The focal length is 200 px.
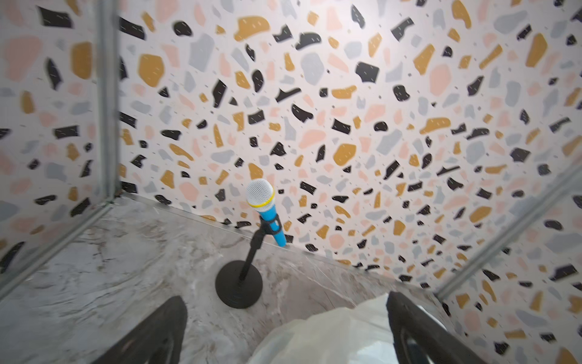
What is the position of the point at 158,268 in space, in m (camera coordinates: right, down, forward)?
(-0.286, 0.162, 0.450)

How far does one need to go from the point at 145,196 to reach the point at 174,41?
1.312 feet

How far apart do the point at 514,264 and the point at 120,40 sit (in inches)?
47.63

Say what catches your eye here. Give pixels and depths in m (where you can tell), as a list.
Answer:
- bag (330, 337)
- blue microphone (267, 217): 0.384 m

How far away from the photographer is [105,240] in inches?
17.81

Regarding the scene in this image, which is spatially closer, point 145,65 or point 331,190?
point 145,65

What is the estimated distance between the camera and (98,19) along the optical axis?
0.388 metres

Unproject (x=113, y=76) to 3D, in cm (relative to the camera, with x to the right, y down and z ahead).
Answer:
(-38.5, -23.5, 44.7)

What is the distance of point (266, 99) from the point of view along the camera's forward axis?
19.36 inches

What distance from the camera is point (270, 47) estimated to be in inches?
17.47

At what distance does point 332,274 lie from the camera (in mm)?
646

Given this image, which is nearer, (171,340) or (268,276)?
(171,340)

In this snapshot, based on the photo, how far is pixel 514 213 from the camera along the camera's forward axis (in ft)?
2.152

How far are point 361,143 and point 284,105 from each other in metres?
0.225

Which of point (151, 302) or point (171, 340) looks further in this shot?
point (151, 302)

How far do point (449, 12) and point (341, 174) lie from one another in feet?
1.289

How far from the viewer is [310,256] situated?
679 millimetres

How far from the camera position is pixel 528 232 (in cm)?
63.8
